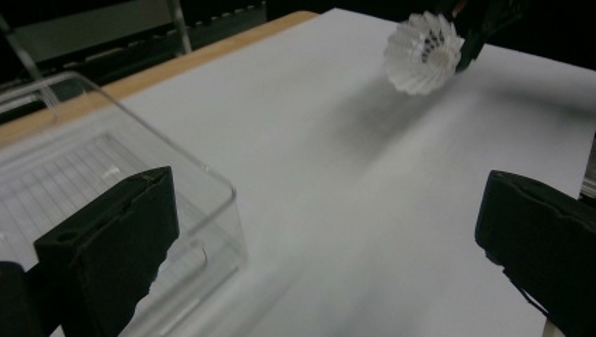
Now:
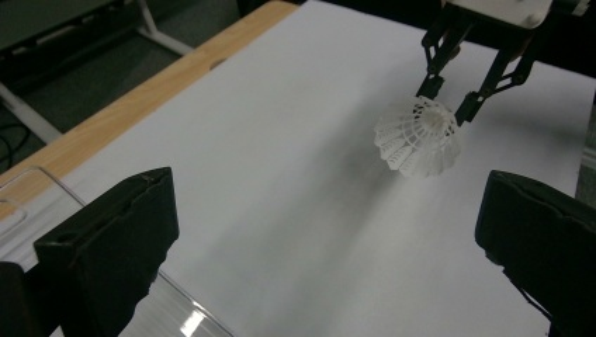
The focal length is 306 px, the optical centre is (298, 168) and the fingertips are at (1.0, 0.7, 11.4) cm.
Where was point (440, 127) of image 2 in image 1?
[446, 64]
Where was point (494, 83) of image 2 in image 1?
[495, 14]
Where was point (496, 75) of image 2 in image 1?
[499, 6]
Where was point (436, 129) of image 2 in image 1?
[443, 67]
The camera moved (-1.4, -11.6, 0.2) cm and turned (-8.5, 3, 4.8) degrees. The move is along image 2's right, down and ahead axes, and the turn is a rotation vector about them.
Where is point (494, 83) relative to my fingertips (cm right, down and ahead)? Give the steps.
Same point in image 1: (495, 14)
Lens distortion: small
With the camera's turn undone = (495, 14) rotated by (8.5, -3, -4.8) degrees = (474, -59)
Disparity in y = -59 - 83 = -142 px
Pixels from centre = -59 - 168 = -227 px
Depth = (focal length · move down - pixels from centre · move ahead) / disparity = (306 · (-11.6) - (-227) · 0.2) / (-142) = (-3549.6 - (-45.4)) / (-142) = -3504.2 / (-142) = 24.7 cm
Right of the camera ≈ 16.0 cm
Down from the camera ≈ -6.9 cm
From the fingertips = (right, down, depth) - fingertips = (16.0, -6.9, 24.7) - (1.0, 0.7, 11.4) = (15.0, -7.6, 13.3) cm
Would closing now pinch that exact spot? no
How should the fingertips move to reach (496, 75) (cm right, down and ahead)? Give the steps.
Same point in image 1: (499, 6)
Lens distortion: small
With the camera's turn undone = (499, 6) rotated by (8.5, -3, -4.8) degrees = (478, -68)
Disparity in y = -68 - 75 = -143 px
Pixels from centre = -68 - 168 = -236 px
Depth = (focal length · move down - pixels from centre · move ahead) / disparity = (306 · (-11.6) - (-236) · 0.2) / (-143) = (-3549.6 - (-47.2)) / (-143) = -3502.4 / (-143) = 24.5 cm
Right of the camera ≈ 16.1 cm
Down from the camera ≈ -7.6 cm
From the fingertips = (right, down, depth) - fingertips = (16.1, -7.6, 24.5) - (1.0, 0.7, 11.4) = (15.1, -8.3, 13.1) cm
Would closing now pinch that exact spot? no
